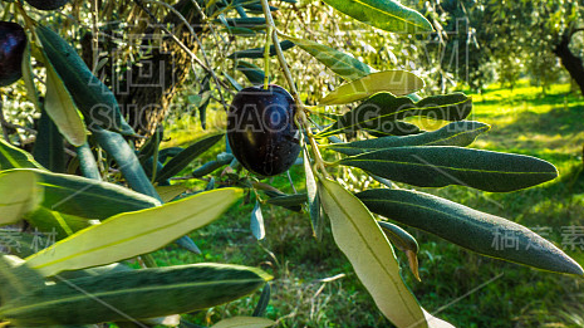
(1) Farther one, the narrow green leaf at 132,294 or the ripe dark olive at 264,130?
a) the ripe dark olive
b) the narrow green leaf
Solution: a
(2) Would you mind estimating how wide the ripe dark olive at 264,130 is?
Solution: 0.019 m.
